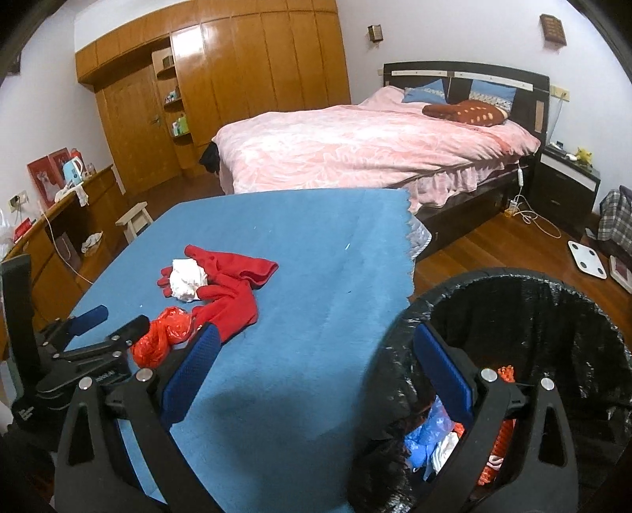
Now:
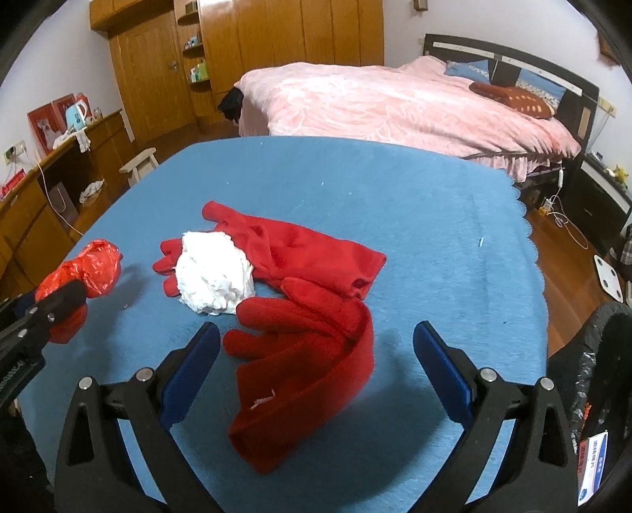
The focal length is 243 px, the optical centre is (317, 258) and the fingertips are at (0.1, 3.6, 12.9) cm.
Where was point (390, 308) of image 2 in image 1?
[275, 289]
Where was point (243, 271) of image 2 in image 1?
[200, 275]
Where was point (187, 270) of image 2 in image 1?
[174, 277]
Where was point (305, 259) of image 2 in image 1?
[234, 269]
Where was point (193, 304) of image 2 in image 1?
[177, 293]
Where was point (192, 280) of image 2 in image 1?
[177, 281]
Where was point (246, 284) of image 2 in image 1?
[202, 282]
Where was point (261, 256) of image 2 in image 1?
[211, 269]
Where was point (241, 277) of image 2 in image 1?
[199, 277]
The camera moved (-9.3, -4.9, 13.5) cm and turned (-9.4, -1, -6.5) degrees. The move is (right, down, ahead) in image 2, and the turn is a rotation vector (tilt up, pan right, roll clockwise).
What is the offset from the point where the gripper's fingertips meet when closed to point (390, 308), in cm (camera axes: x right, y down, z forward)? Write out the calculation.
In image 1: (275, 289)
Lens distortion: small
With the camera's turn undone = (275, 289) rotated by (9.4, 1, 6.5) degrees = (279, 244)
Parallax in x = 279 − 390 = -111 px
Pixels from centre = 279 − 317 = -38 px
Depth = (focal length × move right − pixels from centre × move ahead) / parallax = (243 × (-9.3) − (-38) × 13.5) / (-111) = (-2259.9 − (-513)) / (-111) = -1746.9 / (-111) = 15.7 cm
Right of the camera ≈ 5.0 cm
Down from the camera ≈ 3.4 cm
From the fingertips = (right, down, depth) − fingertips = (5.0, 3.4, 15.7) − (0.1, 3.6, 12.9) = (4.9, -0.2, 2.8) cm
Would the fingertips close on that exact spot? no
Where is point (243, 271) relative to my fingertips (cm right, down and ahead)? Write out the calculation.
In image 1: (200, 275)
Lens distortion: small
With the camera's turn undone = (200, 275) rotated by (9.4, 1, 6.5) degrees = (206, 222)
Parallax in y = 222 − 271 = -49 px
Pixels from centre = 222 − 258 = -36 px
Depth = (focal length × move down − pixels from centre × move ahead) / parallax = (243 × (-4.9) − (-36) × 13.5) / (-49) = (-1190.7 − (-486)) / (-49) = -704.7 / (-49) = 14.4 cm
Right of the camera = (x − centre x) × depth / focal length = (243 − 317) × 14.4 / 243 = -4.4 cm
Down from the camera = (y − centre y) × depth / focal length = (271 − 258) × 14.4 / 243 = 0.8 cm
From the fingertips = (right, down, depth) − fingertips = (-4.4, 0.8, 14.4) − (0.1, 3.6, 12.9) = (-4.5, -2.8, 1.5) cm
Would the fingertips close on that exact spot? no
